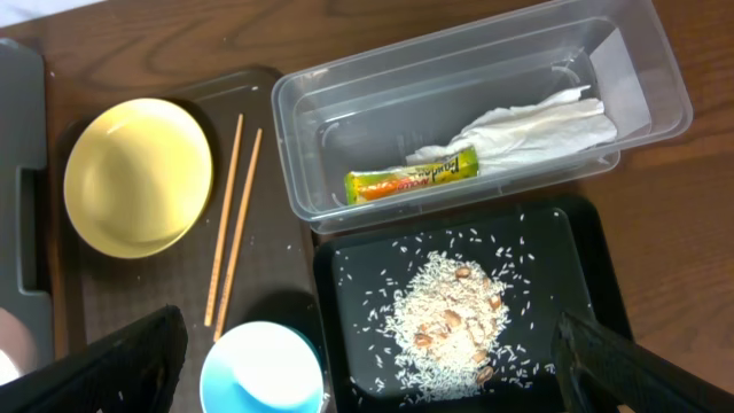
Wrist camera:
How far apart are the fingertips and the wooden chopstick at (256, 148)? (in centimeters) 36.5 cm.
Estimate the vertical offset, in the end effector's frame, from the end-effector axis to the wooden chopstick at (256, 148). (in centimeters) Down: 4.7 cm.
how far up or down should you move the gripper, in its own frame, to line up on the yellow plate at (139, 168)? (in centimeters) Down: 7.2 cm.
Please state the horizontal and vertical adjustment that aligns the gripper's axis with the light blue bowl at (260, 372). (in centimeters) Left: 10.7 cm, then down: 24.4 cm.
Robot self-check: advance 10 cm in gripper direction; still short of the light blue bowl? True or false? True.
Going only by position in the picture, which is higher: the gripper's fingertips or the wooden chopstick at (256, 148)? The wooden chopstick at (256, 148).
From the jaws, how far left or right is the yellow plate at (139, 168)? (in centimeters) Left: 27.1 cm.
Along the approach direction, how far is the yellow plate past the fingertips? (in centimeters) 34.7 cm.
